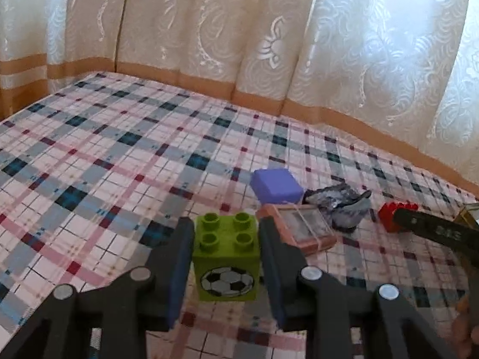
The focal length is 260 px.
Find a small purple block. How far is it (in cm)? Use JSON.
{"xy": [271, 186], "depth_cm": 20.0}
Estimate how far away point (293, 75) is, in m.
0.323
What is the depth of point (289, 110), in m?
0.351
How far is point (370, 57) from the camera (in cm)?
30.9
